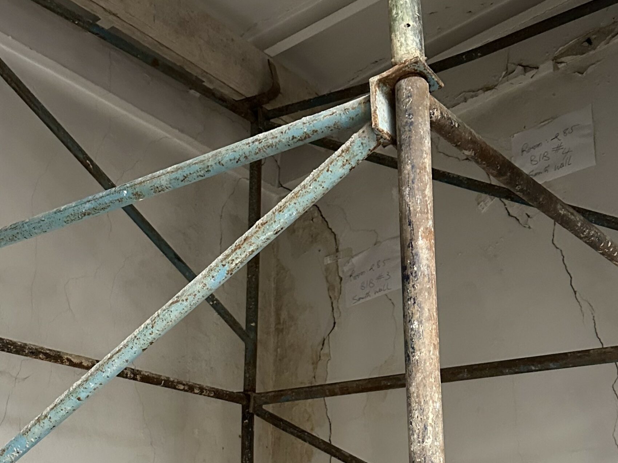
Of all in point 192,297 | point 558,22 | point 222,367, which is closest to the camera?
point 192,297

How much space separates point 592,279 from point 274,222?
157 cm

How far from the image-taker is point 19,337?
100 inches

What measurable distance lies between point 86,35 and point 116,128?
0.34 m

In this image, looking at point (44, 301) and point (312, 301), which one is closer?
point (44, 301)

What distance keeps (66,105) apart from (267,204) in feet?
3.39

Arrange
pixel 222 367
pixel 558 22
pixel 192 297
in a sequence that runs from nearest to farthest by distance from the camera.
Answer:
pixel 192 297 → pixel 558 22 → pixel 222 367

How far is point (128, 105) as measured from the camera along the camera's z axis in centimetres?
308

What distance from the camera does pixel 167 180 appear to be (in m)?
1.42

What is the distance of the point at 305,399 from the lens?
8.74 ft

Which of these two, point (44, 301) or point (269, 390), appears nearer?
point (44, 301)

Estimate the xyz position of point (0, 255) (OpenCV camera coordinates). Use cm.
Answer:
(-95, 7, 256)

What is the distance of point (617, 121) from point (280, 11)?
123cm

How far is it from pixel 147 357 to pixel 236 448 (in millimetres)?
564

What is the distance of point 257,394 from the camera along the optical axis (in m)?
2.90

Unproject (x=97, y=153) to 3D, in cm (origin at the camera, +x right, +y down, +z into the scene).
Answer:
(-74, -27, 293)

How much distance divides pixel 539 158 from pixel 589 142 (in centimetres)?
18

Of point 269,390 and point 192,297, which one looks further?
point 269,390

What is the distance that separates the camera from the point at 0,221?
258 cm

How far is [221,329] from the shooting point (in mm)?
3267

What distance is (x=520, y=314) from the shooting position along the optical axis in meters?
2.71

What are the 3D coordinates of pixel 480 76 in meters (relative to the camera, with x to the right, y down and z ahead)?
(0.63, -0.57, 3.05)

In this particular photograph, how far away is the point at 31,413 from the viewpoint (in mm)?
2506
